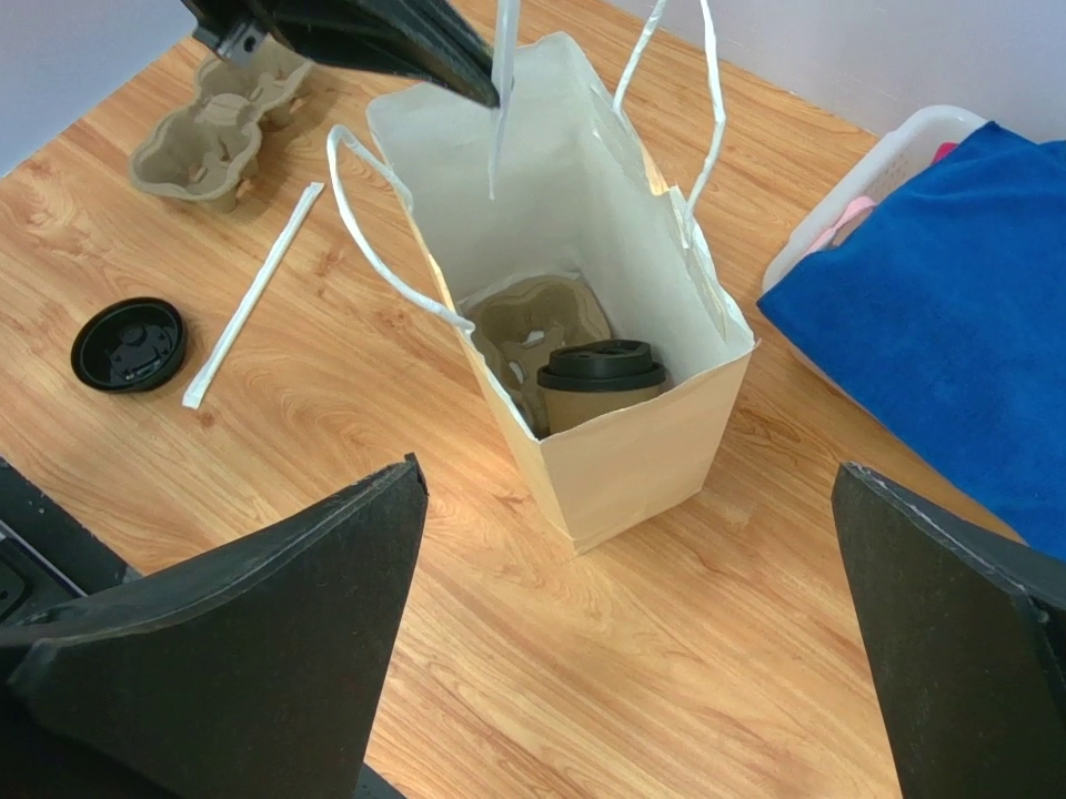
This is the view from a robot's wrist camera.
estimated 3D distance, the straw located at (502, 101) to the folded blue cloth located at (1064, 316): 41.5 cm
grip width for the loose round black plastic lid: 9.1 cm
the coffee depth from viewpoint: 47.1 cm
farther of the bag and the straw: the bag
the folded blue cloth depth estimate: 49.1 cm
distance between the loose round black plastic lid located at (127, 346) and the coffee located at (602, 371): 42.8 cm
